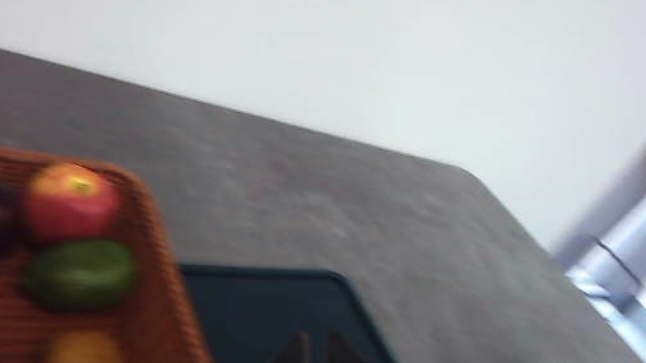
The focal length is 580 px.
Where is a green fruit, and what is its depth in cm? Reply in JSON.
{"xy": [88, 273], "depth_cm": 43.4}
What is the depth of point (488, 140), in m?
1.240
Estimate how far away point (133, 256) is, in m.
0.492
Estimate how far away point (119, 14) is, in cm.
74.2
